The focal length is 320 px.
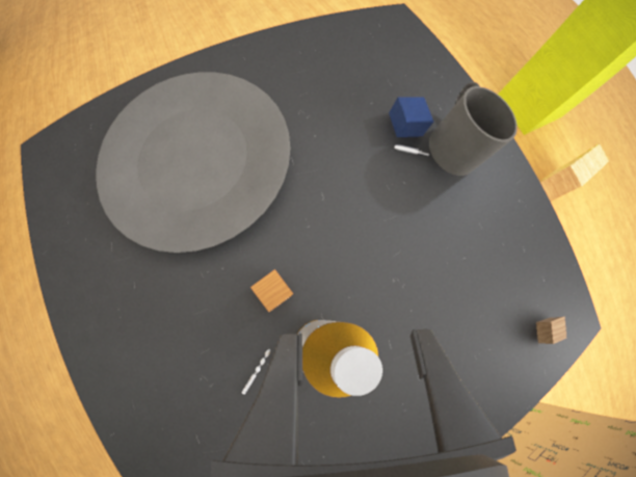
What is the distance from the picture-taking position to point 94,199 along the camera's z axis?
0.358 meters

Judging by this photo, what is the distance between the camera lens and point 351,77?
450 millimetres

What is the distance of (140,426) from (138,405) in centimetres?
2.7

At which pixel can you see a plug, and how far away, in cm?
(409, 150), 42.3 cm

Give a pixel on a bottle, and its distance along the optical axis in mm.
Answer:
[346,366], 184 mm

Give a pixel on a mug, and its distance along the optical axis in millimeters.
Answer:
[462,135], 358 millimeters

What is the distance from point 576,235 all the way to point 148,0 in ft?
9.349

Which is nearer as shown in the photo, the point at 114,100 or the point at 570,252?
the point at 114,100

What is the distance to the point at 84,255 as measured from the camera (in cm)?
34.0

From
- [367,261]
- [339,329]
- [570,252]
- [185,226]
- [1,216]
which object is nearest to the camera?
[339,329]

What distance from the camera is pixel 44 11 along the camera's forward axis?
1337mm

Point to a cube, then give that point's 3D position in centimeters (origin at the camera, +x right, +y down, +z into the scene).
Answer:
(411,116), at (12.3, -16.0, 39.5)

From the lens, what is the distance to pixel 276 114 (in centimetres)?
39.4

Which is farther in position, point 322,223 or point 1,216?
point 1,216

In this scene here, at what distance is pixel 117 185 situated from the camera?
1.159 ft

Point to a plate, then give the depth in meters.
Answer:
(192,161), 0.383 meters

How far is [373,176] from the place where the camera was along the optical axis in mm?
413

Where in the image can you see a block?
[271,290]

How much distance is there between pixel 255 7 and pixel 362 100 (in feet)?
5.068

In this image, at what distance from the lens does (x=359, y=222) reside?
1.298 feet

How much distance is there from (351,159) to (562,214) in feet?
5.326

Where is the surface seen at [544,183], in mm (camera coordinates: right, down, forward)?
(1050, -253, 1239)

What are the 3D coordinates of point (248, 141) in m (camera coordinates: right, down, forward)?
(-0.088, -0.124, 0.397)
